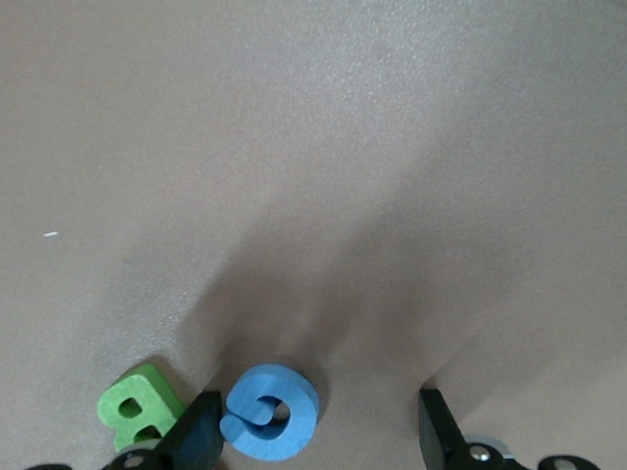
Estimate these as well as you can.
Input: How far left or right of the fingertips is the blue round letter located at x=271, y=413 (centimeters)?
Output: 1.5 cm to the left
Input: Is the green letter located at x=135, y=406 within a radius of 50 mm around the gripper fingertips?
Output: no
